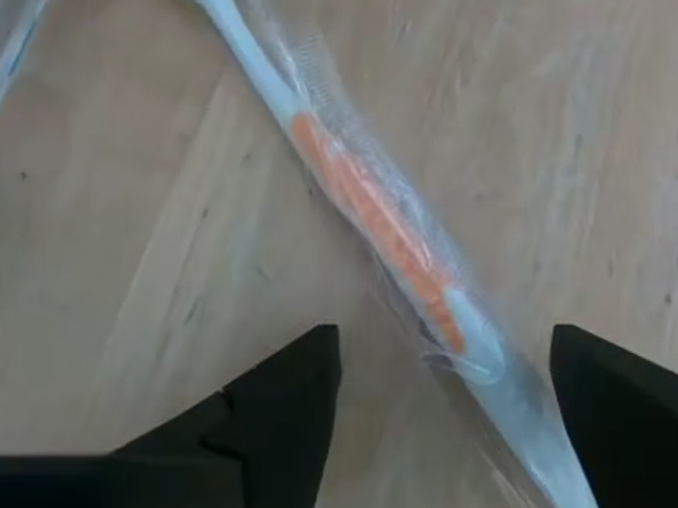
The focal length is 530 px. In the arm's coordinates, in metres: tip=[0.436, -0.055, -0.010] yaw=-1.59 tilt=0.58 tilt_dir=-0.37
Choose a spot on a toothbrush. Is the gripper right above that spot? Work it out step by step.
Toothbrush: pixel (502, 381)
Where the gripper would land: (440, 342)
Error right in the picture ≈ 0.009 m
Error up in the picture ≈ -0.007 m
Picture right, in the arm's axes = (cos(yaw), sin(yaw)) = (cos(-1.59), sin(-1.59)) = (-0.019, -1.000)
Picture up, in the arm's axes = (-sin(yaw), cos(yaw)) = (1.000, -0.019)
Move = error right × picture right + error up × picture up = 0.009 × (-0.019, -1.000) + (-0.007) × (1.000, -0.019) = (-0.007, -0.009) m
Goal = tip + move = (0.436, -0.055) + (-0.007, -0.009) = (0.429, -0.064) m
Length of the move = √((-0.007)² + (-0.009)²) = 0.011 m
Lined up (within 0.02 m)? 0.011 < 0.02, so yes
